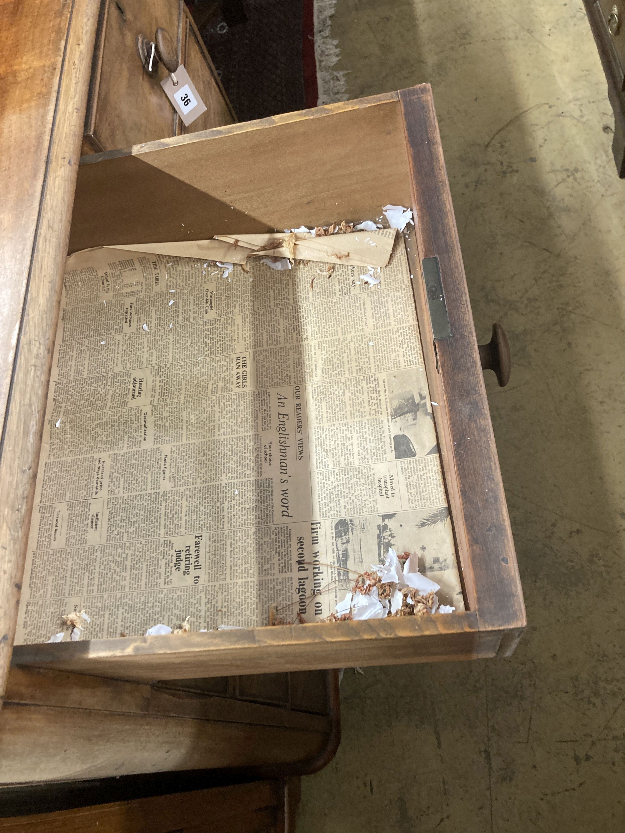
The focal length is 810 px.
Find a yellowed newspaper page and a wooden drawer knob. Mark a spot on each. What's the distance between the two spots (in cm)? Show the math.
Yellowed newspaper page: pixel (230, 446), depth: about 72.5 cm
Wooden drawer knob: pixel (497, 355), depth: about 70.4 cm
Difference in the image plane: about 24.6 cm
Depth difference = 72.5 - 70.4 = 2.1 cm
Straight-line distance = sqrt(difference in the image plane^2 + depth difference^2) = sqrt(24.6^2 + 2.1^2) = 24.7 cm
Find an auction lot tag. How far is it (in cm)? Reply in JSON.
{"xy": [183, 96], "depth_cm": 86.3}
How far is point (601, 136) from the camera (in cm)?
109.7
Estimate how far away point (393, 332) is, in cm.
74.3
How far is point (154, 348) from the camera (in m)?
0.785
